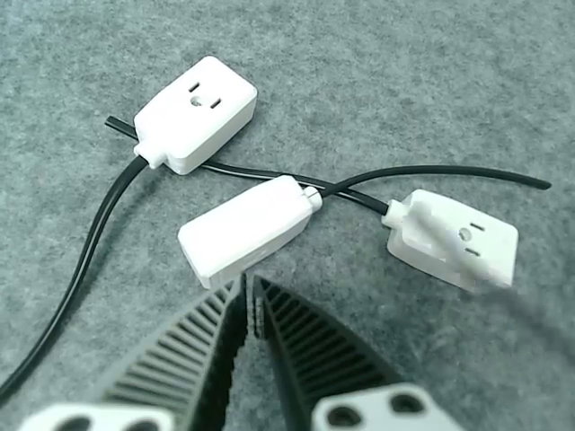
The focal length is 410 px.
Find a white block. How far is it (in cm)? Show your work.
Pixel: (249, 229)
Opposite edges: (189, 262), (307, 197)
Apparent span = √((307 - 189)² + (262 - 197)²) = 135 px
True span ≈ 4.2 cm
Distance = focal length × true span / apparent span = 410 × 4.2 / 135 = 12.8 cm
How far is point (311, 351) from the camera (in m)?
0.093
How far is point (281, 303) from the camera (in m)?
0.114
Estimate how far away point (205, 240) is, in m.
0.123
